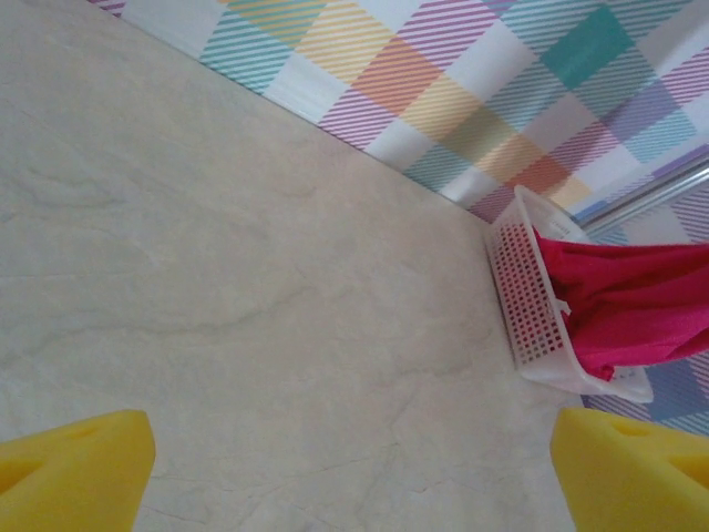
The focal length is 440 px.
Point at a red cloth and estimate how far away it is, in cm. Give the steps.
Location: (638, 299)
Opposite edges: (623, 247), (623, 365)
Apparent span = 365 - 247 = 118 px
Physical span ≈ 15.7 cm
Depth = focal length * physical span / apparent span = 440 * 15.7 / 118 = 58.5 cm
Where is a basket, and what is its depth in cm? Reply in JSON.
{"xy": [545, 359], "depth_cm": 61.2}
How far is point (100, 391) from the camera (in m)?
0.298
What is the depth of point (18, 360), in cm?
27.6
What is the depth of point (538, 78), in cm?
58.7
